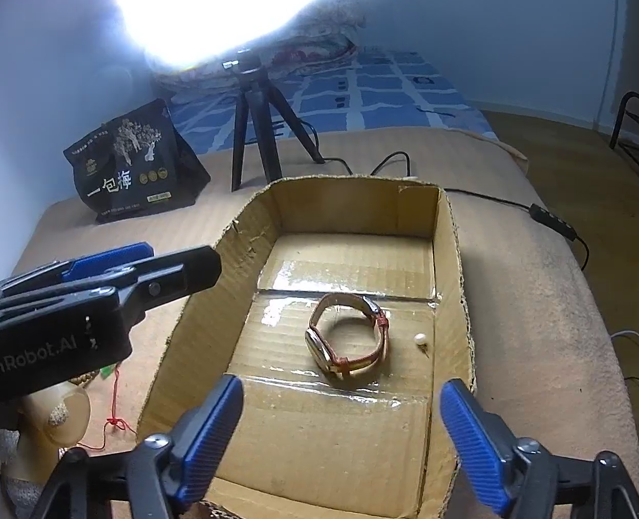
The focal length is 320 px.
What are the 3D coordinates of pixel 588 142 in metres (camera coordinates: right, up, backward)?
(1.383, 0.680, -1.121)

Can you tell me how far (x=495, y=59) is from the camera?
1173 millimetres

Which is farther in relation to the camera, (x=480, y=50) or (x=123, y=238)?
(x=480, y=50)

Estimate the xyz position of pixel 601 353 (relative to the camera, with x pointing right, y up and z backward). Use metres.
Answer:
(0.245, -0.074, -0.182)

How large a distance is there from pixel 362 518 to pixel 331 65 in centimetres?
114.8

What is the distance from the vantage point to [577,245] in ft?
2.252

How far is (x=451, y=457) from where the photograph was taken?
12.0 cm

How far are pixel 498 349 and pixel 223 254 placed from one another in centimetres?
23.1

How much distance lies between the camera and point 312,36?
2.782 feet

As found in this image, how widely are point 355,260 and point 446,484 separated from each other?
0.206 m

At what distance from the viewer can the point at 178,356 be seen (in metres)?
0.188

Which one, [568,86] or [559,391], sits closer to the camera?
[559,391]

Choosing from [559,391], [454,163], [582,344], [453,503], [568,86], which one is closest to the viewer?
[453,503]

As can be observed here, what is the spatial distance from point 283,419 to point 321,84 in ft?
2.948

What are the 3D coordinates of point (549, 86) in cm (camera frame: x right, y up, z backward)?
(120.5, 99.2, -117.8)

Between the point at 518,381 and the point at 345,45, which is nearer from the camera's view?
the point at 518,381

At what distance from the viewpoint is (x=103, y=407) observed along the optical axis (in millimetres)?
221

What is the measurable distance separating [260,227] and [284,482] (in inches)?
8.62

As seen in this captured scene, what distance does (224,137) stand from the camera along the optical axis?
0.630 m

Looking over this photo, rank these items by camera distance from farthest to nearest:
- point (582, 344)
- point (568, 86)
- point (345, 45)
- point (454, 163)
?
point (568, 86)
point (345, 45)
point (454, 163)
point (582, 344)

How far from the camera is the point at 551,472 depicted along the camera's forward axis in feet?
0.162

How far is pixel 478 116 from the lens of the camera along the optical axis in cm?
54.0

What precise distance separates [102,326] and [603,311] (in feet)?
2.885
